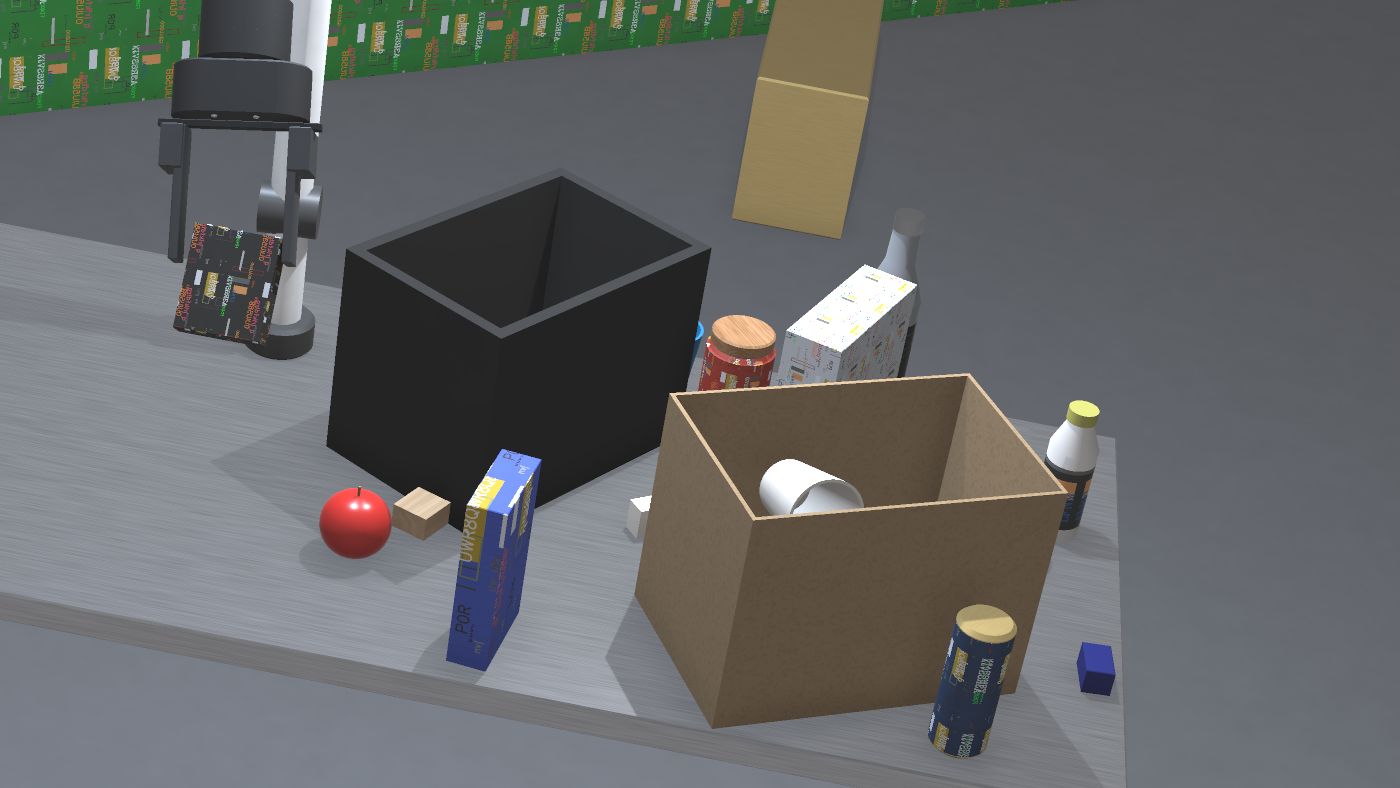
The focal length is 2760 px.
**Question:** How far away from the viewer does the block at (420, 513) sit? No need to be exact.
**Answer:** 2.6 m

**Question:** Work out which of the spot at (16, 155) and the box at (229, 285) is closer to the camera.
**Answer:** the box at (229, 285)

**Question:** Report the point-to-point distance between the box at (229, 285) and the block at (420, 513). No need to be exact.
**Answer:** 0.4 m

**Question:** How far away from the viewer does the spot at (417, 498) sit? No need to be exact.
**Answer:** 2.6 m

